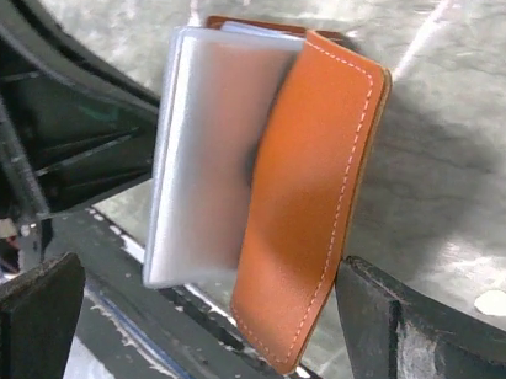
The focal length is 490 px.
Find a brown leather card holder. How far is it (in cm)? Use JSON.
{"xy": [318, 137], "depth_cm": 13.9}
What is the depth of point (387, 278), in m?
0.115
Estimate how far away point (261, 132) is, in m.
0.166
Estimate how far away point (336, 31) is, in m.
0.185
